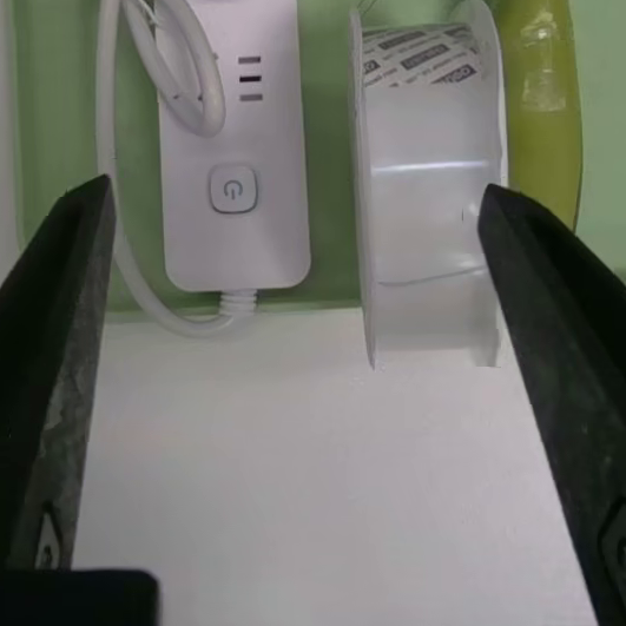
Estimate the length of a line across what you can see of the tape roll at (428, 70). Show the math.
Actual span ≈ 8.6 cm
Opposite edges: (426, 26), (435, 351)
Apparent span = √((435 - 426)² + (351 - 26)²) = 325 px
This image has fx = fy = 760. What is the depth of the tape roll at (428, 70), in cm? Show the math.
Depth = focal length × actual span / apparent span = 760 × 8.6 / 325 = 20.1 cm
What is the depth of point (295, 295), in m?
0.283
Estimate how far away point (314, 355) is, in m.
0.282
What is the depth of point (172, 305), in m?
0.286
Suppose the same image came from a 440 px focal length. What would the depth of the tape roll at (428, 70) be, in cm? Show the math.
Depth = focal length × actual span / apparent span = 440 × 8.6 / 325 = 11.6 cm
